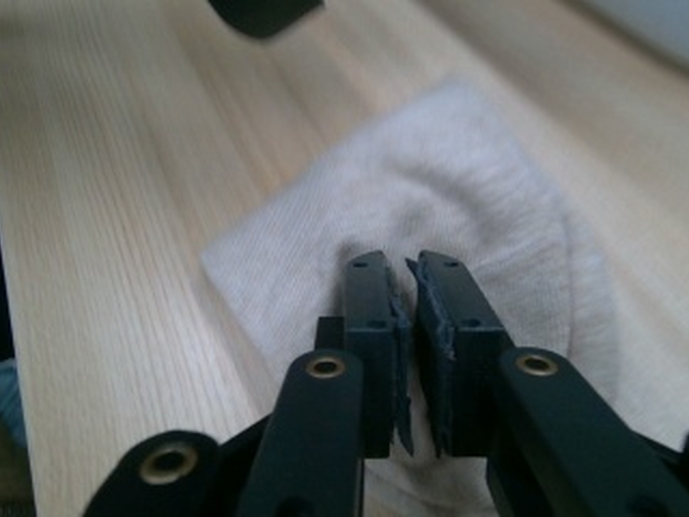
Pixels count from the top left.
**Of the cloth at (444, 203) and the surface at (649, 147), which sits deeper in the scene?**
the surface at (649, 147)

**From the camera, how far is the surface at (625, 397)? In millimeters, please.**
about 107 millimeters

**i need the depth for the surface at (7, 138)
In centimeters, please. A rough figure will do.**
about 18 centimeters

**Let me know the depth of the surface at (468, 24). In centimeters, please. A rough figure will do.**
about 18 centimeters

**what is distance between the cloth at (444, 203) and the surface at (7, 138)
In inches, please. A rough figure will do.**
about 7 inches

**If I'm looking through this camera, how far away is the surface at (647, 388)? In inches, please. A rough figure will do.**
about 4 inches

